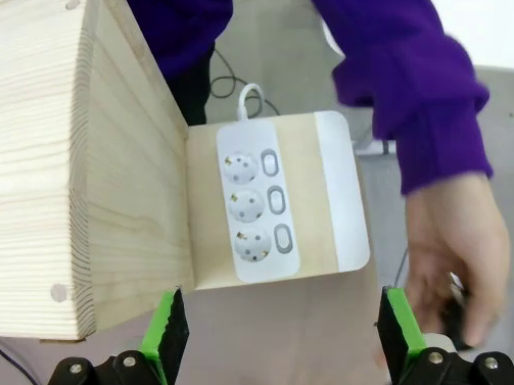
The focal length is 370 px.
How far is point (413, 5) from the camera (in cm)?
22.9
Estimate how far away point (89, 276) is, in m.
0.148
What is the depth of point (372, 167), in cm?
144.8
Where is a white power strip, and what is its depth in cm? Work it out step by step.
Position in the image: (255, 195)
Edge pixels: (243, 121), (270, 280)
Size in the image = √((270 − 243)² + (280 − 121)²) = 161 px
Actual size ≈ 17.8 cm
Depth = focal length × actual size ÷ size in the image = 370 × 17.8 ÷ 161 = 40.9 cm
